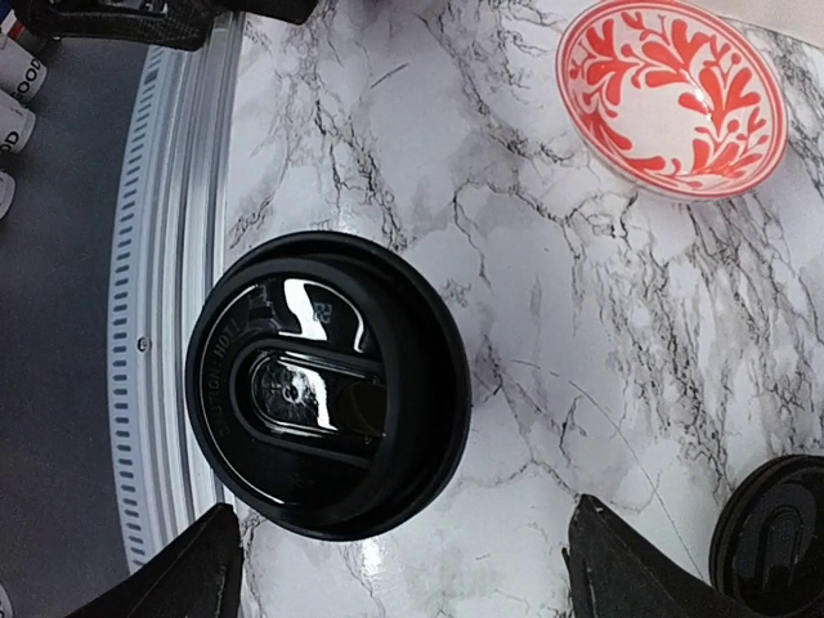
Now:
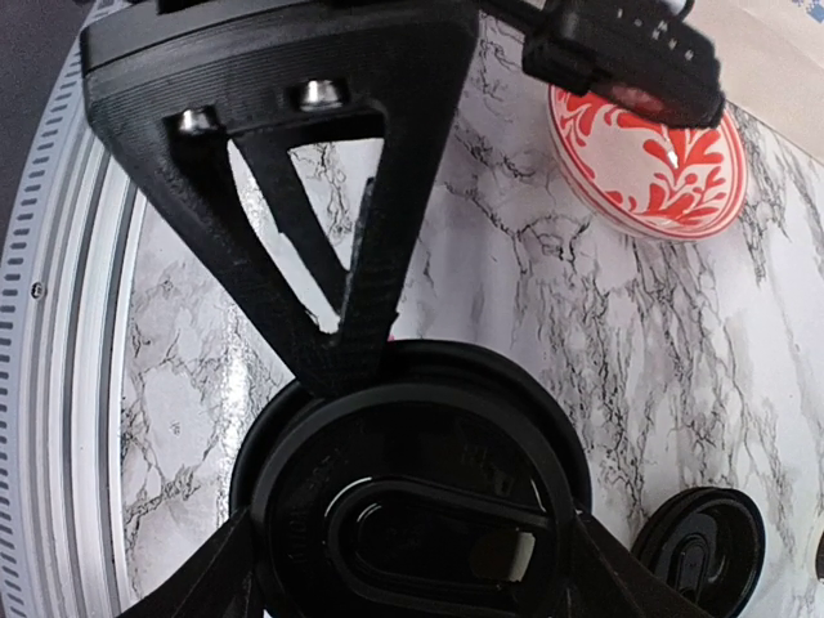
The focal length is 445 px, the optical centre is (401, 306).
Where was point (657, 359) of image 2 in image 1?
[729, 324]
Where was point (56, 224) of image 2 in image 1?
[149, 284]
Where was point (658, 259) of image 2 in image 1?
[717, 217]
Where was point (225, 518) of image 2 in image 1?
hidden
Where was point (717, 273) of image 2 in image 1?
[784, 220]
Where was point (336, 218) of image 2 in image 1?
[391, 237]
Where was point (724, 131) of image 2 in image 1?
[754, 67]
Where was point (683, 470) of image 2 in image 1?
[769, 438]
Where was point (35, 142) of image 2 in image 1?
[117, 215]
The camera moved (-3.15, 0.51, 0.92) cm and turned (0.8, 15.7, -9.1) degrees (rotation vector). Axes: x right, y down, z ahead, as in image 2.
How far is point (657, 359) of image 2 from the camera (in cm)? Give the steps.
Match in image 1: (729, 324)
Lens distortion: too large to triangulate
Depth: about 21.4 cm
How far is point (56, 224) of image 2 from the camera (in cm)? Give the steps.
Match in image 1: (149, 284)
Lens distortion: too large to triangulate
Depth: about 22.3 cm
